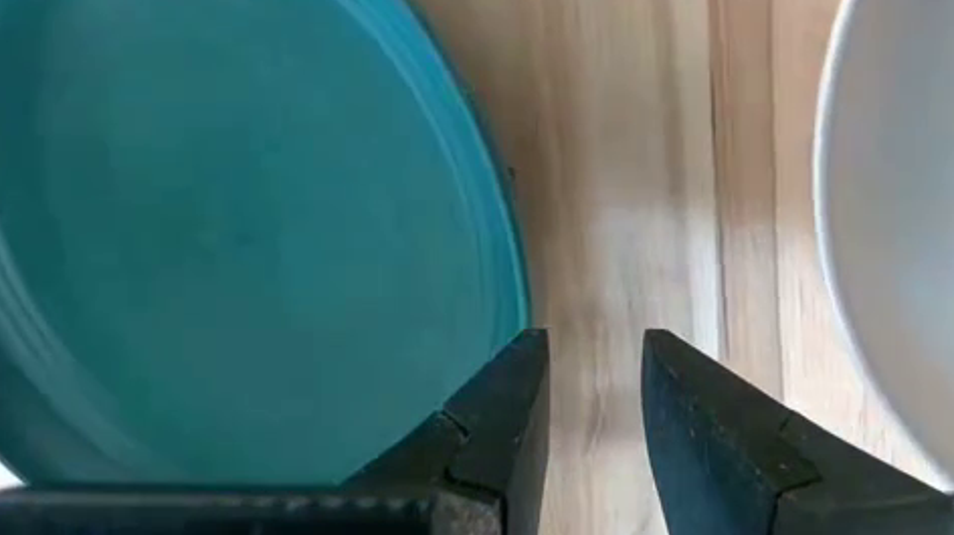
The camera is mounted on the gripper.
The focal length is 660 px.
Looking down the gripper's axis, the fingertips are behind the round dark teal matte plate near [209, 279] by 7.2 centimeters.
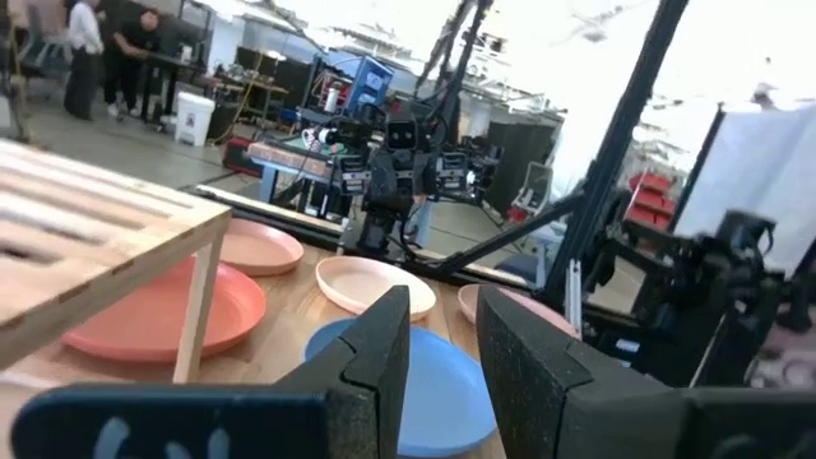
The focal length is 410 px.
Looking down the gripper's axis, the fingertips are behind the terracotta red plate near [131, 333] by 23.3 centimeters.
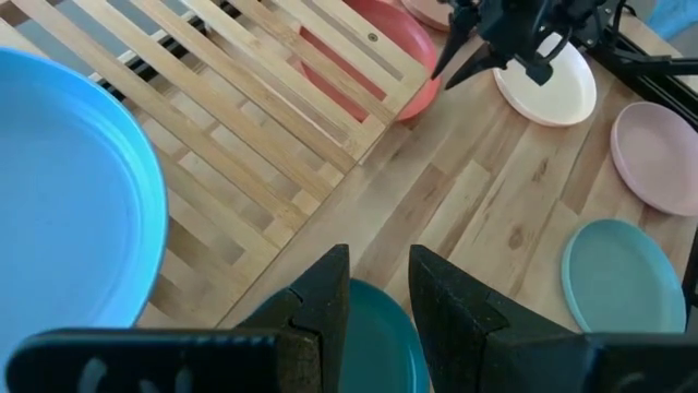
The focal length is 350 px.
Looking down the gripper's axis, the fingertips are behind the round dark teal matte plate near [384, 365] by 18.9 centimeters.
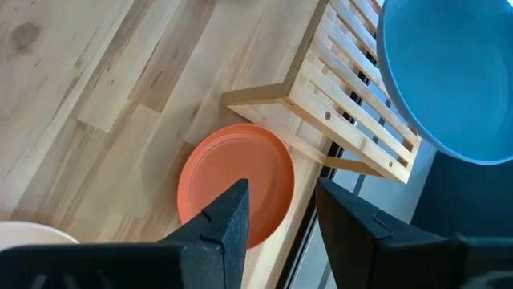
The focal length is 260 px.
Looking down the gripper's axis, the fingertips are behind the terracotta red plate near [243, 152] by 28.2 centimeters.
